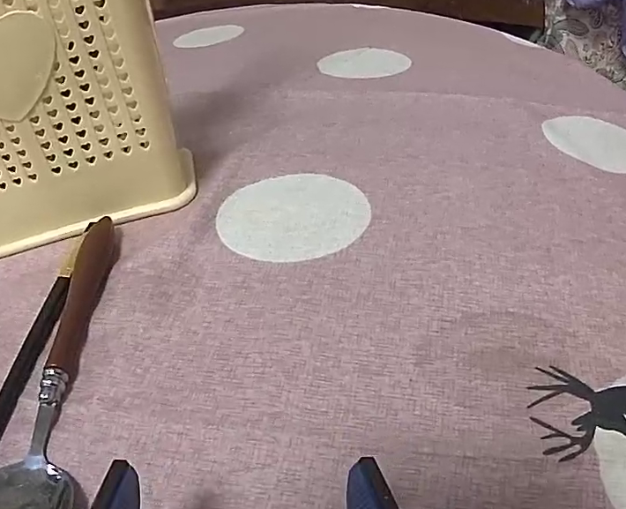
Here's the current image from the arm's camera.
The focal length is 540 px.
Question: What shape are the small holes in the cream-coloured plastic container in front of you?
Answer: The small holes are heart-shaped.

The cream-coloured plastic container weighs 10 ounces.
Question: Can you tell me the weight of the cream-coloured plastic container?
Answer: The cream-coloured plastic container weighs 10 ounces.

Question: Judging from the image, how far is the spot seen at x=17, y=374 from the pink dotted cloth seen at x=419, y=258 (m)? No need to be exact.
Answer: Around 0.17 m.

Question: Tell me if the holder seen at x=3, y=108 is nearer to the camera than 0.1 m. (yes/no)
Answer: No.

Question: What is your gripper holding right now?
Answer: Nothing.

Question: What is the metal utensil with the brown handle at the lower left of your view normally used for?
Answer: It is normally used for scooping, stirring or eating food.

